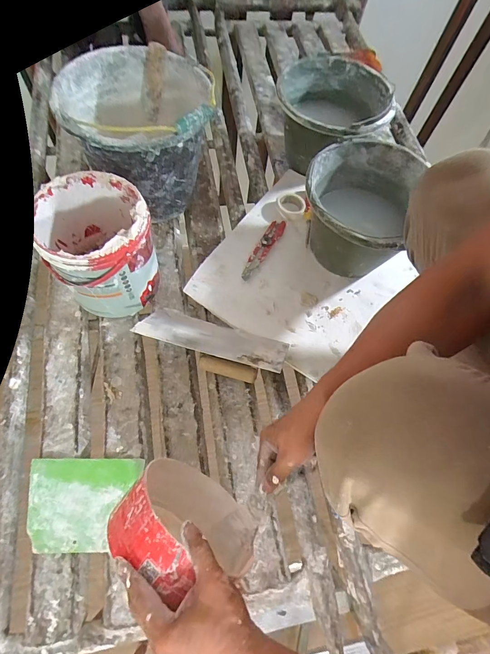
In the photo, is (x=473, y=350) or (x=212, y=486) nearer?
(x=473, y=350)

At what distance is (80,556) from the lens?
0.495 m

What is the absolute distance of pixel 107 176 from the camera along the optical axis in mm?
550

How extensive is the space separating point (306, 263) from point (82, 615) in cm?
67.9

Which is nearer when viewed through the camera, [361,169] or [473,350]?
[473,350]

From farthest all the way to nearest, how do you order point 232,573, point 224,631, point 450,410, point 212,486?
point 212,486 > point 232,573 > point 224,631 > point 450,410

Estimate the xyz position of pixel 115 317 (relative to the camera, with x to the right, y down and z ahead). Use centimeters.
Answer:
(-24.4, -1.8, 65.3)

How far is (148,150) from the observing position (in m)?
0.554

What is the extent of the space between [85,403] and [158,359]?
0.141 metres

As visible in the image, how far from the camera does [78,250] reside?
2.189 feet

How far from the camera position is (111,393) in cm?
59.9

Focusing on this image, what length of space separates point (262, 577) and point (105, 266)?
1.667 ft

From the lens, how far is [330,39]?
1.024 m

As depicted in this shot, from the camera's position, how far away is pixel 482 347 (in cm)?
40.4

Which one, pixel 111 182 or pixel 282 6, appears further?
pixel 282 6

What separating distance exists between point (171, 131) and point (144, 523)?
1.734 ft

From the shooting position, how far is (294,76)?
73.8cm

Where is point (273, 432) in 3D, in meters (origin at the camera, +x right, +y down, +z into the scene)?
(0.037, 0.135, 0.444)

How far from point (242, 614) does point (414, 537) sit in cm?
20.6

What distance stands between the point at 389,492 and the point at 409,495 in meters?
0.012

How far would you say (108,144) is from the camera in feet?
1.760

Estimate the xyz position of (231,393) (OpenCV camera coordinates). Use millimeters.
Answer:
(-25, 121, 623)

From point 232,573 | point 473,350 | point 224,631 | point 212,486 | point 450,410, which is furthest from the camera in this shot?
point 212,486
